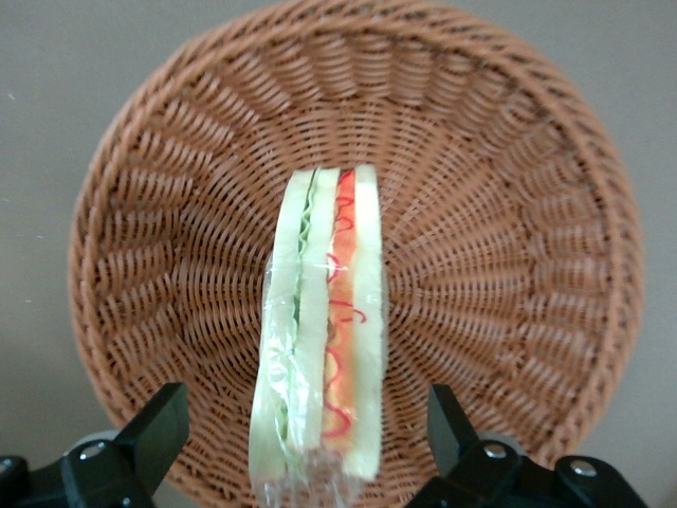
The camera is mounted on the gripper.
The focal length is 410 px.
The sandwich doesn't move, so does the basket seen at 508,265 have to travel farther from the camera or closer to the camera to get to it?

closer

Which direction, right or left, gets the sandwich over to the basket seen at 508,265?

right

